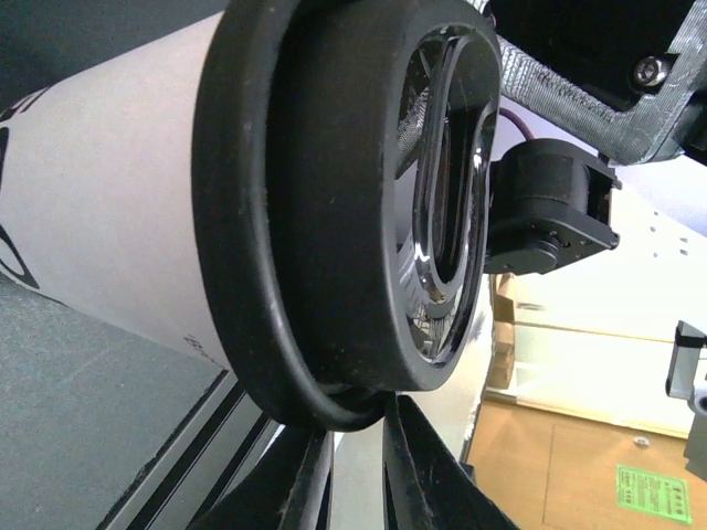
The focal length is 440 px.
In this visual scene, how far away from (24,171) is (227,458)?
0.533 ft

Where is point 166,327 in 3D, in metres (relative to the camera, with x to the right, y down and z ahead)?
(-0.034, 0.011, 0.078)

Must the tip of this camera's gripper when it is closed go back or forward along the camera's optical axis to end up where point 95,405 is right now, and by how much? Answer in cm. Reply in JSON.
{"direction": "forward", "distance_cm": 5.4}

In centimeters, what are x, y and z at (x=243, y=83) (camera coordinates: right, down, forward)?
(-1.4, -2.3, 5.3)

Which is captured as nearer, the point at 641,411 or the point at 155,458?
the point at 155,458

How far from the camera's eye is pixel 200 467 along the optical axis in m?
0.193

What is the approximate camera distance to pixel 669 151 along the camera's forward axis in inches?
4.69

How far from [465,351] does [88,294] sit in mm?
610

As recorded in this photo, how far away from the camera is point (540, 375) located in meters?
3.688

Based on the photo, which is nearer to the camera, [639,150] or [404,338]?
[404,338]

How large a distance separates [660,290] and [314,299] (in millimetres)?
329

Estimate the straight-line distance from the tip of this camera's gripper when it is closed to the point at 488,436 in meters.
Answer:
3.976

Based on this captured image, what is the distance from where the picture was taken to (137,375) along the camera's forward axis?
16.3 centimetres

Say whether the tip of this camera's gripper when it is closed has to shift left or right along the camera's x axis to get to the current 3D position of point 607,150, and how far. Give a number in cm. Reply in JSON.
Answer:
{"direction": "right", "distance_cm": 6.8}

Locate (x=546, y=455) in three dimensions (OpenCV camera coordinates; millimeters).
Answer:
(1508, 1483, 3393)

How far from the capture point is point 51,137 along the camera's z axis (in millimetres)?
88

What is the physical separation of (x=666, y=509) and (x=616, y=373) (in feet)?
3.052

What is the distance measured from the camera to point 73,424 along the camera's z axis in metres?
0.143

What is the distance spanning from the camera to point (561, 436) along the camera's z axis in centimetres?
348.8

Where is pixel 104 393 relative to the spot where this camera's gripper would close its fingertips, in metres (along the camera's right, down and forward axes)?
(-0.089, 0.011, 0.056)

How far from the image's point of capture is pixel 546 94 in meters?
0.104

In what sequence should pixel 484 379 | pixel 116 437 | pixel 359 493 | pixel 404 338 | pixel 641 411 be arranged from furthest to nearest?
1. pixel 641 411
2. pixel 484 379
3. pixel 359 493
4. pixel 116 437
5. pixel 404 338

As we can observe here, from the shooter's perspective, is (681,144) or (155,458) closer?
(681,144)

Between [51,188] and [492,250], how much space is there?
0.263m

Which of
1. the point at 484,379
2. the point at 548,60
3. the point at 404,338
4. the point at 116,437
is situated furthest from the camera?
the point at 484,379

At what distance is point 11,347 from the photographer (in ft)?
0.411

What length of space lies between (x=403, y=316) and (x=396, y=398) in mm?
33
